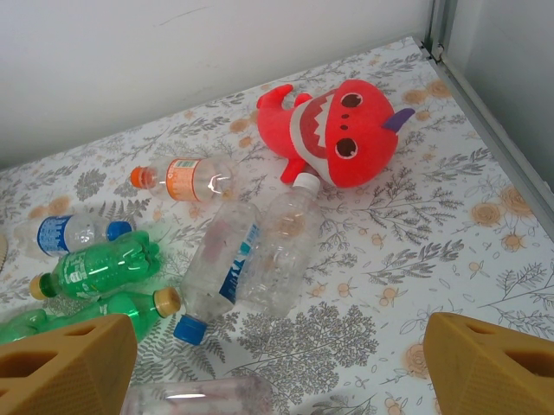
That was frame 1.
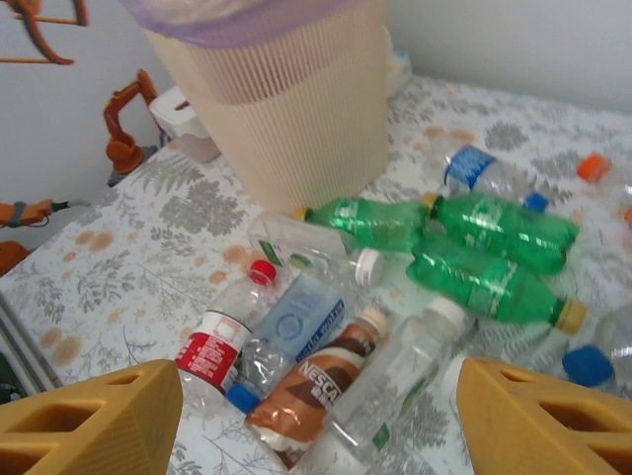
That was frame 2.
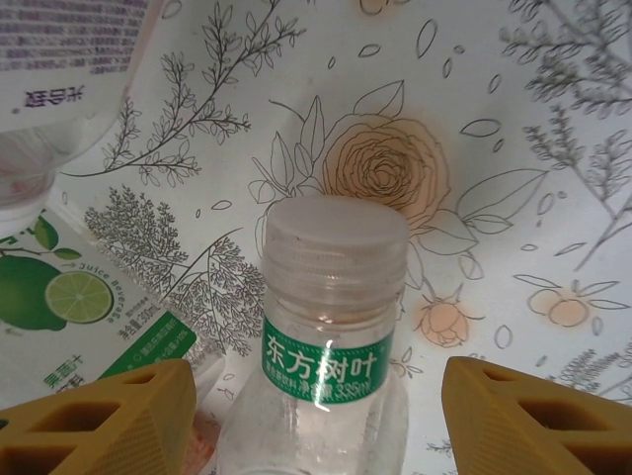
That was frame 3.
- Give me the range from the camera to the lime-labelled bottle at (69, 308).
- Approximately 14.0 centimeters.
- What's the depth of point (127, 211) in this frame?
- Approximately 15.6 centimeters.
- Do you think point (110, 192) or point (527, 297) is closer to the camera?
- Point (527, 297).
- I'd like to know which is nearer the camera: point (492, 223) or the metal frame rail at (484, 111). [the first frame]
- Point (492, 223).
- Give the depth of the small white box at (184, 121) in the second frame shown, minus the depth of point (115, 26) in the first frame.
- 11.0 centimeters.
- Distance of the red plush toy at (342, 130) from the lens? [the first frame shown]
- Approximately 36.9 centimeters.
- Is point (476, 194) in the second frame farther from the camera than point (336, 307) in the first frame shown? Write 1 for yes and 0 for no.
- 1
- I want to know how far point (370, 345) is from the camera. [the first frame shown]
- Approximately 33.4 centimeters.
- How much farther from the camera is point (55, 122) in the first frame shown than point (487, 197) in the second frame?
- 21.0 centimeters.
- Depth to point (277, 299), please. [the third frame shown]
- Approximately 10.3 centimeters.
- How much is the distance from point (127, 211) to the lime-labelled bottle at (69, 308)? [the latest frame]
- Approximately 4.2 centimeters.
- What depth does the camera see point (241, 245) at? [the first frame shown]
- Approximately 37.3 centimeters.
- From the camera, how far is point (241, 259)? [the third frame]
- Approximately 15.0 centimeters.
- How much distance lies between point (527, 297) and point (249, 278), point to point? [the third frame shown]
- Approximately 9.8 centimeters.
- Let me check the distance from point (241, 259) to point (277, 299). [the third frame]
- Approximately 5.2 centimeters.
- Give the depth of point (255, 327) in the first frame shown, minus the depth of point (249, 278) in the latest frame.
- 21.8 centimeters.
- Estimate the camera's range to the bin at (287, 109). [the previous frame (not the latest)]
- Approximately 38.9 centimeters.
